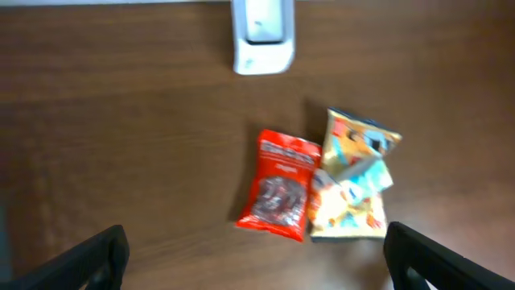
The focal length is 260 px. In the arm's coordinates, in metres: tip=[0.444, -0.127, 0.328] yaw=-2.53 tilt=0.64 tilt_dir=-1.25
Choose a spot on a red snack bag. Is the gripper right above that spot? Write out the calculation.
Red snack bag: pixel (288, 155)
Spot straight below the gripper: (213, 196)
Gap right in the picture: about 0.115 m
Gap up in the picture: about 0.066 m
Picture right, in the arm's axes = (cos(yaw), sin(yaw)) = (cos(-2.53), sin(-2.53)) = (-0.819, -0.574)
Picture up, in the arm's axes = (-sin(yaw), cos(yaw)) = (0.574, -0.819)
Move = gap right * picture right + gap up * picture up = 0.115 * (-0.819, -0.574) + 0.066 * (0.574, -0.819) = (-0.056, -0.120) m
Target = tip + move = (0.444, -0.127) + (-0.056, -0.120) = (0.388, -0.247) m
Length of the move = sqrt((-0.056)^2 + (-0.120)^2) = 0.132 m
Lined up (within 0.02 m)? 0.132 >= 0.02, so no
